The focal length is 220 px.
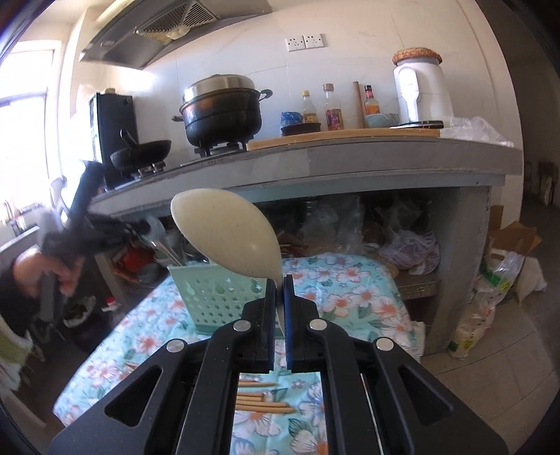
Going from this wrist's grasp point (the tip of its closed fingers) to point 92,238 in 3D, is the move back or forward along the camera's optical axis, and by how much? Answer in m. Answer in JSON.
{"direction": "forward", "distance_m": 0.035}

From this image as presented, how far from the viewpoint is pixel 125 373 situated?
235mm

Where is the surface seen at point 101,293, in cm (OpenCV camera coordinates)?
(-102.1, 36.1, 89.7)

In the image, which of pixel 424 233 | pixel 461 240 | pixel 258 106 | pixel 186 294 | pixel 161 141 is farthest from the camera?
pixel 161 141

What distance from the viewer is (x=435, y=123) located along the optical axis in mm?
344

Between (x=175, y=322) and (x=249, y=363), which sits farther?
(x=175, y=322)

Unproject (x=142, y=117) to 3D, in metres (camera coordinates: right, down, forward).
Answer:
(-0.833, -0.701, 1.001)

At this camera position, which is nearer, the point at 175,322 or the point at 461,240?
the point at 175,322

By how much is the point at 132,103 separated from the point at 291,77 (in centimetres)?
100.3

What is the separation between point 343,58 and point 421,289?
3.214 feet

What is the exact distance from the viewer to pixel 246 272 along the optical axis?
0.362 feet

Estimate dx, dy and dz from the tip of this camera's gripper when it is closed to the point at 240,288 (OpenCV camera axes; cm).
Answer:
(-5.5, 4.8, 17.4)

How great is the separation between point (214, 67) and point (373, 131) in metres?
0.945

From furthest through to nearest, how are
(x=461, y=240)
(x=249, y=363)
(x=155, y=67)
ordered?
1. (x=155, y=67)
2. (x=461, y=240)
3. (x=249, y=363)

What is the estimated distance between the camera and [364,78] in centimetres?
71.8

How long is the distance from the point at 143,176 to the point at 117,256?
470 millimetres

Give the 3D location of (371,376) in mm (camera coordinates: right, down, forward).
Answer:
(34, 53, 60)

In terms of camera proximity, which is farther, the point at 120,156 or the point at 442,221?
the point at 120,156

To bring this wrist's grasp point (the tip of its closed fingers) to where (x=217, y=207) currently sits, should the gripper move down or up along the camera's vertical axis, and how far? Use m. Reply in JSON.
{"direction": "up", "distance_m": 0.049}

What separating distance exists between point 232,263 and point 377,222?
2.430ft

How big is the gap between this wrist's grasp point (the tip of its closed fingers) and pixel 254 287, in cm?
17.8

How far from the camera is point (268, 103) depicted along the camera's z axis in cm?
85.9

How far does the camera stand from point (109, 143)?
0.823 meters

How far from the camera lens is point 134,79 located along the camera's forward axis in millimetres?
901

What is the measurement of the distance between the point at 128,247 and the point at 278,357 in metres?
0.976

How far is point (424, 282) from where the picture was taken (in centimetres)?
52.5

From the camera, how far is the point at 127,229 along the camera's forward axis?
0.774 ft
